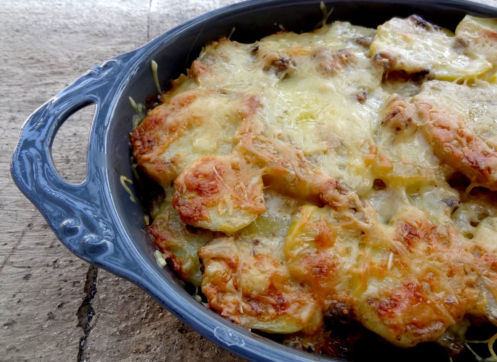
closer to camera: the sliced potato at (x=424, y=50) or the dish handle at (x=43, y=176)?
The dish handle.
From end to end, how long is the sliced potato at (x=424, y=50)? Give it in inches. A rough figure will do.
3 inches.
